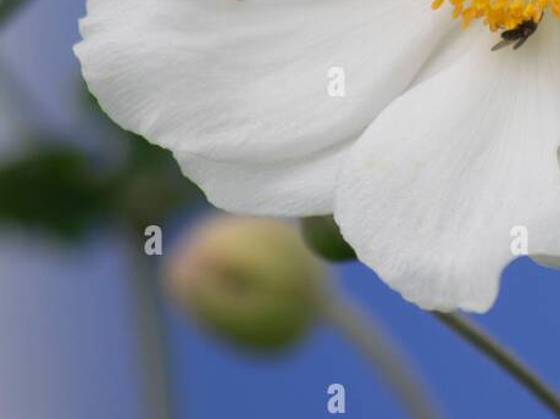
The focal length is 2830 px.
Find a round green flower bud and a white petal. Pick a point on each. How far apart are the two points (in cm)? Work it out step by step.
Round green flower bud: at (249, 283), depth ≈ 33.2 cm
White petal: at (269, 32), depth ≈ 25.8 cm
Difference across the image ≈ 3.2 cm
Depth difference = 33.2 - 25.8 = 7.4 cm
Total distance = √(difference across the image² + depth difference²) = √(3.2² + 7.4²) = 8.1 cm
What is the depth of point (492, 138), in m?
0.25
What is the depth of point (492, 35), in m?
0.26
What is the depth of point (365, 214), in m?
0.24
